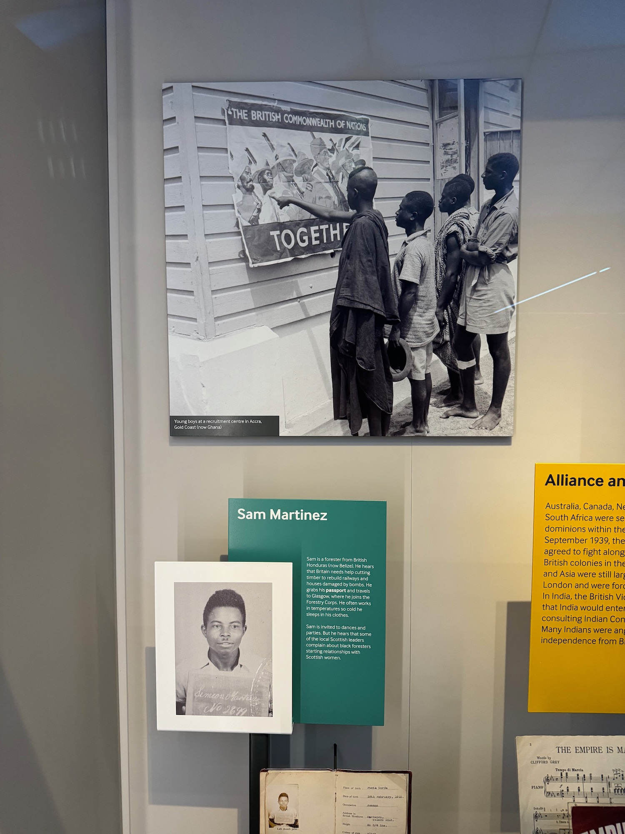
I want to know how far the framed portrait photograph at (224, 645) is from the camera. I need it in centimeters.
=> 89.9
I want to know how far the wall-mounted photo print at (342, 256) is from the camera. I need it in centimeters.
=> 96.3
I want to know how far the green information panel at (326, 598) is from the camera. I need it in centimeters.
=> 92.7
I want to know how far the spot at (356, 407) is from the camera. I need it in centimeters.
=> 97.4
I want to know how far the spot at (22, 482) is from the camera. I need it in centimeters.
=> 79.2
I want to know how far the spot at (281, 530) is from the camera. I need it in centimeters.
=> 92.3
